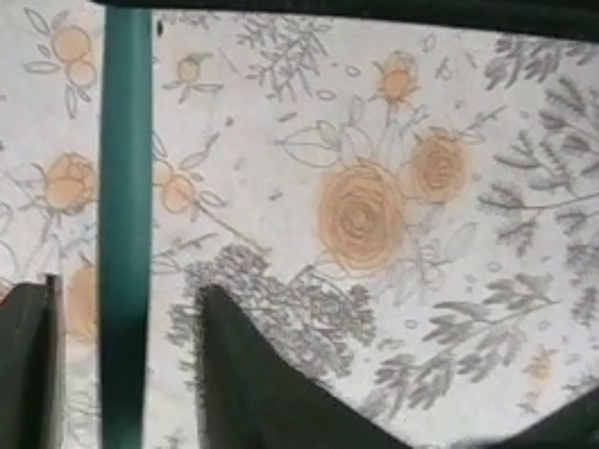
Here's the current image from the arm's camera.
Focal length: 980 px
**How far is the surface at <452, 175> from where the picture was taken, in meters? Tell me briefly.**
From where the picture was taken, the surface at <452, 175> is about 0.396 meters away.

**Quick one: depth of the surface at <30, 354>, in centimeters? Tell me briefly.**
From where the picture was taken, the surface at <30, 354> is about 11.1 centimeters away.

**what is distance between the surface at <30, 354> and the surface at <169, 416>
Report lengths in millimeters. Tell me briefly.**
Taking depth into account, the surface at <30, 354> and the surface at <169, 416> are 218 millimeters apart.

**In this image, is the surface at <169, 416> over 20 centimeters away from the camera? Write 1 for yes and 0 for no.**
1

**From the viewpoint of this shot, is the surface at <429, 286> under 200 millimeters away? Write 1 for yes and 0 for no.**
0

